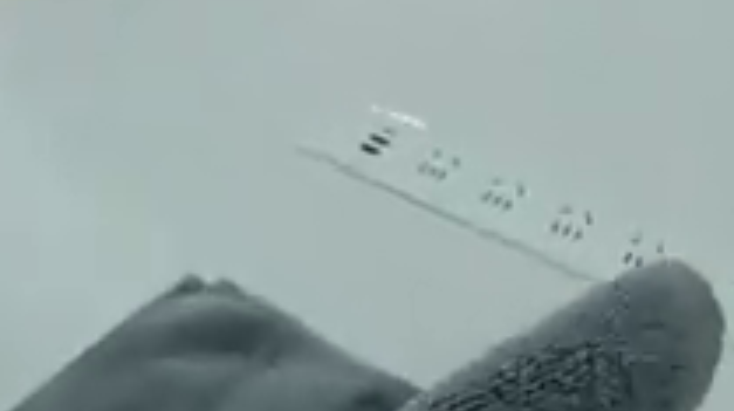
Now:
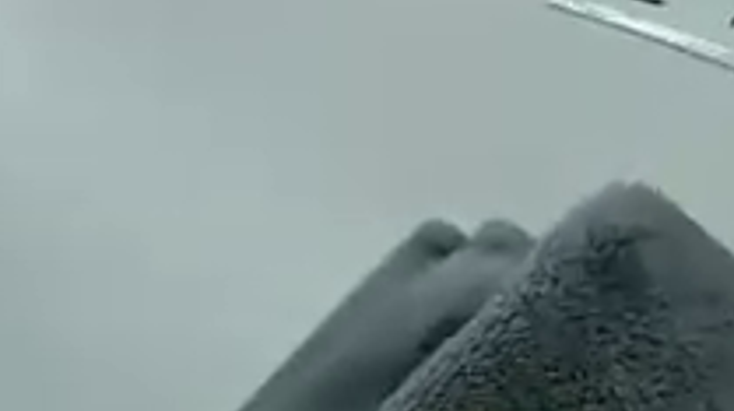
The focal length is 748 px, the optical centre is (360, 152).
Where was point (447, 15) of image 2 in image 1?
[236, 152]
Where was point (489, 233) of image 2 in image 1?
[220, 285]
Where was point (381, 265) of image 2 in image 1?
[155, 298]
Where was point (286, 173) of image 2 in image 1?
[116, 242]
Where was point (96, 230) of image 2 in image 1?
[3, 264]
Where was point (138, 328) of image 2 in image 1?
[20, 320]
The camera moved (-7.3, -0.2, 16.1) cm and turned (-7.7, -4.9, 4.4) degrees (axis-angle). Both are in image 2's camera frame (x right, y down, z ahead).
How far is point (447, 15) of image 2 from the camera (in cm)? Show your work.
In image 1: (236, 152)
Lens distortion: small
Without the rotation = (236, 152) rotated by (7.7, 4.9, -4.4) degrees = (297, 59)
Shift in x = 297 - 447 = -150 px
Pixels from centre = 297 - 360 = -63 px
Depth = (focal length * move right - pixels from centre * move ahead) / shift = (748 * (-7.3) - (-63) * 16.1) / (-150) = (-5460.4 - (-1014.3)) / (-150) = -4446.1 / (-150) = 29.6 cm
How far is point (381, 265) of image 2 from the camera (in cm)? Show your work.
In image 1: (155, 298)
Lens distortion: too large to triangulate
Depth by eye ≈ 21.3 cm
